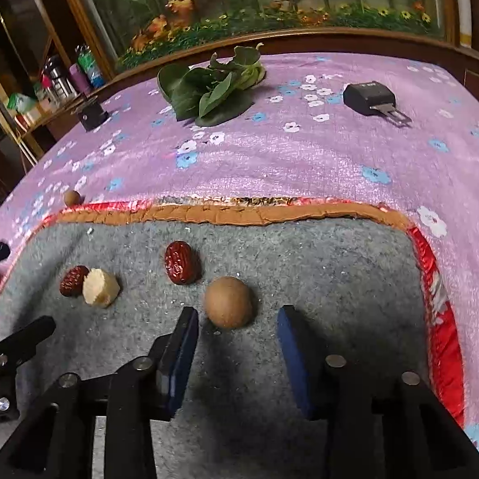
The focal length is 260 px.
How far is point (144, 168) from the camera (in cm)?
26.2
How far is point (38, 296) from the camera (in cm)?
18.3
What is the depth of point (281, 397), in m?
0.102
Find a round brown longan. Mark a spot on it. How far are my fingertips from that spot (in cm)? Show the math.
Where the fingertips would meet: at (238, 319), depth ≈ 12.9 cm
Round brown longan: at (229, 302), depth ≈ 11.7 cm
Ahead = object depth − fingertip depth = 11.7 − 12.9 = -1.2 cm
Right of the fingertips ≈ -0.5 cm
Down from the fingertips ≈ -1.1 cm
Total distance = √(ahead² + right² + down²) = √((-1.2)² + (-0.5)² + (-1.1)²) = 1.7 cm
